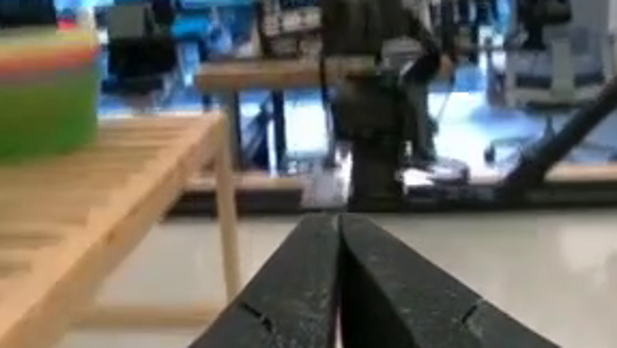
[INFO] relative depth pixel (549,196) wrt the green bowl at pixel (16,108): 16.9 in.
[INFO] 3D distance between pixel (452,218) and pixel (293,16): 12.9 in.
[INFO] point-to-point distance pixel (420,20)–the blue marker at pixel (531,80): Not in this picture.
